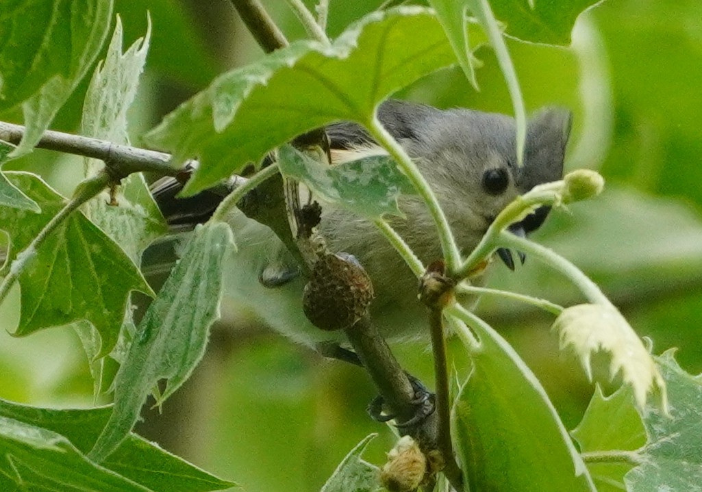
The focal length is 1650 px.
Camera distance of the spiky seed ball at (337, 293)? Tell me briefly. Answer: The camera is separated from the spiky seed ball at (337, 293) by 19.2 inches.
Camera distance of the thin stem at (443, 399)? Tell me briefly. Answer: The camera is separated from the thin stem at (443, 399) by 17.6 inches.
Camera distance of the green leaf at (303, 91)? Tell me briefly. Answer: The camera is separated from the green leaf at (303, 91) by 16.0 inches.
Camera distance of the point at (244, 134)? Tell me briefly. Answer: The camera is separated from the point at (244, 134) by 16.1 inches.
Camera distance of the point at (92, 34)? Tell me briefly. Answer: The camera is separated from the point at (92, 34) by 16.5 inches.
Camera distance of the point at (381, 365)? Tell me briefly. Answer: The camera is separated from the point at (381, 365) by 20.3 inches.
